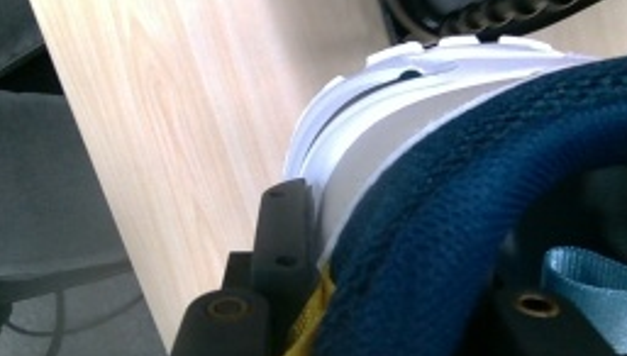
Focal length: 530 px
camera range to the spot at [162, 69]	42.6 cm.
depth of the spot at [203, 25]	42.4 cm.
the spot at [150, 303] distance from lens	45.4 cm.
